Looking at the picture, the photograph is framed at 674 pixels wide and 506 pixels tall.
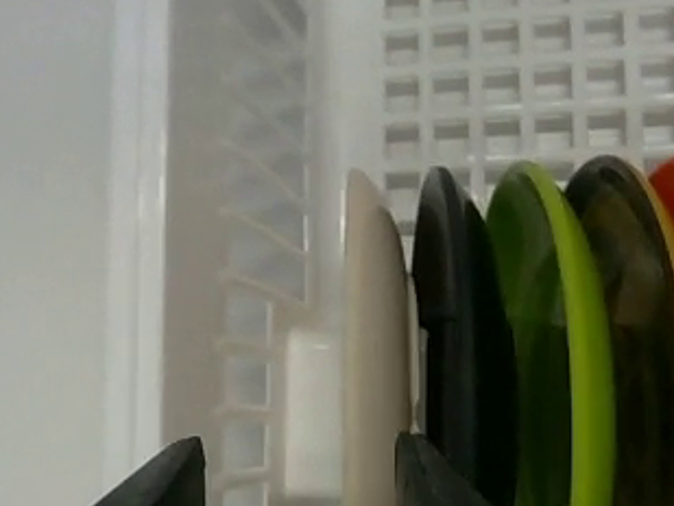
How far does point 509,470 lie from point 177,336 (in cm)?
9.3

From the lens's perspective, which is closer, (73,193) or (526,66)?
(526,66)

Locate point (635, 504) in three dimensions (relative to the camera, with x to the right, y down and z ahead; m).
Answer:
(0.066, 0.056, 0.186)

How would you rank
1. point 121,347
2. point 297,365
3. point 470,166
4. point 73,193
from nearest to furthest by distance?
1. point 121,347
2. point 297,365
3. point 470,166
4. point 73,193

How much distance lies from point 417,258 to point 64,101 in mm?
236

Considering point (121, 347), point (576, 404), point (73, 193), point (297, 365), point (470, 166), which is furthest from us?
point (73, 193)

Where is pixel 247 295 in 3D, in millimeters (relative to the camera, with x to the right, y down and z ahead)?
(-29, 14, 276)

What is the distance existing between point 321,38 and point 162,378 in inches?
7.73

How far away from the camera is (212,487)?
245 millimetres

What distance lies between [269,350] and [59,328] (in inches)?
5.38

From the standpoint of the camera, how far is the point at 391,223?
24.2 centimetres

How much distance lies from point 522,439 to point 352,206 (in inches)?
3.16

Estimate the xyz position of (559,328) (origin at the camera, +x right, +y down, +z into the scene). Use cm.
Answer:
(5.2, 1.8, 20.1)

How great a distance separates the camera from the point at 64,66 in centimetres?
40.6

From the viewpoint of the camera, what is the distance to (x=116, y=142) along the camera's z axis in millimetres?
231

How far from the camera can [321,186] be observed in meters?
0.356

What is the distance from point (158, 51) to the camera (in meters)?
0.234

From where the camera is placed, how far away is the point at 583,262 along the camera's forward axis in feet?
0.667

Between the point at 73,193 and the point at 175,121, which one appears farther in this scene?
the point at 73,193

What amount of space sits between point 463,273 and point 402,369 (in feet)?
0.093

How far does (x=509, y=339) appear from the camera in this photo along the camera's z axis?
0.701ft

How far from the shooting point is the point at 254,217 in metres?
0.288
